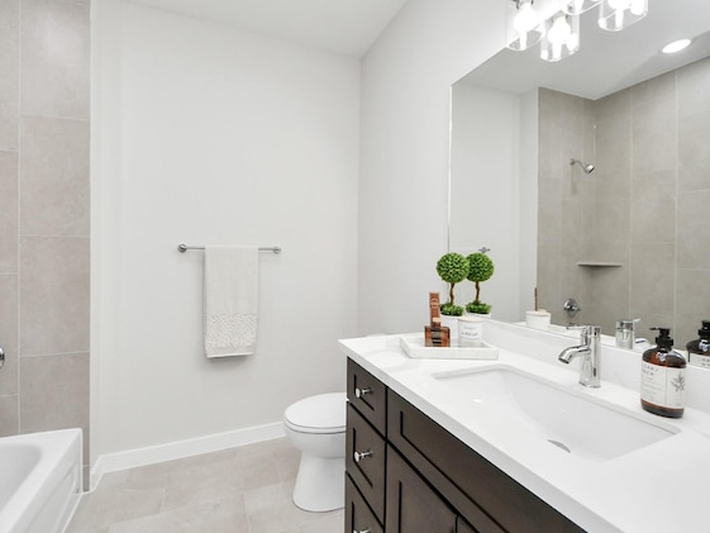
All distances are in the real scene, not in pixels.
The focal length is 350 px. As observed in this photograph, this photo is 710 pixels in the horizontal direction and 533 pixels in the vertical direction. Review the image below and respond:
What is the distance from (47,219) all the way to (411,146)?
181 centimetres

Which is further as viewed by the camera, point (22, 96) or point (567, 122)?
point (22, 96)

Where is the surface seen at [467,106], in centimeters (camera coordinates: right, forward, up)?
(47, 151, 67)

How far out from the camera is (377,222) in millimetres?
2217

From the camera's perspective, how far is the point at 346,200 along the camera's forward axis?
97.0 inches

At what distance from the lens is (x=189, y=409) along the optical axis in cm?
205

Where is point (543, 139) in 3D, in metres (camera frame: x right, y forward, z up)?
(0.64, 1.25, 0.43)

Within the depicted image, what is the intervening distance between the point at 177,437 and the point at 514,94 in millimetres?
2416

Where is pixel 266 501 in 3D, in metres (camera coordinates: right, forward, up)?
(-0.43, 1.66, -1.12)

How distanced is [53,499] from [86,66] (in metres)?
1.91

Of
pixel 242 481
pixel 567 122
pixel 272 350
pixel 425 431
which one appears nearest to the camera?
pixel 425 431

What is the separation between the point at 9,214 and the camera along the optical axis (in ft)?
5.04

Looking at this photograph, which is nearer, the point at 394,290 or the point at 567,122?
the point at 567,122

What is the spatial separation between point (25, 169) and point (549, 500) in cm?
222

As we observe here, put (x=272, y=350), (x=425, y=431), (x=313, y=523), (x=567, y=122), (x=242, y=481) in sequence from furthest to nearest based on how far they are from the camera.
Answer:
(x=272, y=350) → (x=242, y=481) → (x=313, y=523) → (x=567, y=122) → (x=425, y=431)

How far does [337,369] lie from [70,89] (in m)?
2.16

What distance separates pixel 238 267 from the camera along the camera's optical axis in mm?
2088

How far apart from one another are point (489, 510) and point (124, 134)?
2.25 m

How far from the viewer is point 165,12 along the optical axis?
1.94m

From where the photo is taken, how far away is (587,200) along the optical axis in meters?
1.10

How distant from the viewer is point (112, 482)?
1.77m

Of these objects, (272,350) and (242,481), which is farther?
(272,350)

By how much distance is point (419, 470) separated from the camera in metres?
0.86
